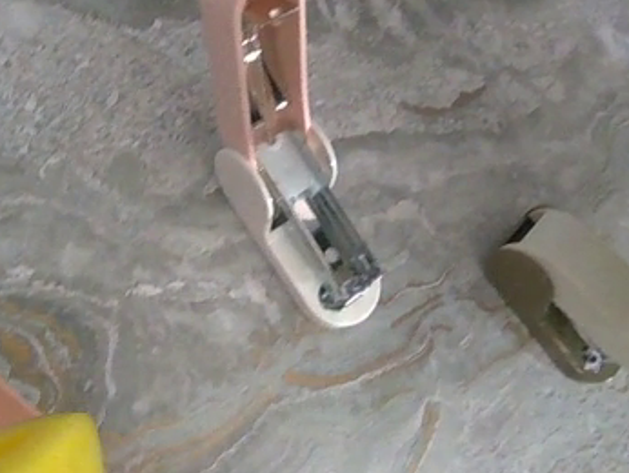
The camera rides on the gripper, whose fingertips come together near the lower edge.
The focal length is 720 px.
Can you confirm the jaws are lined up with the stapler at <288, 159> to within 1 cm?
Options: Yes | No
No
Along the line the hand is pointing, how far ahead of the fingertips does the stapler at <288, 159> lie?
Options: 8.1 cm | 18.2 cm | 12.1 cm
12.1 cm
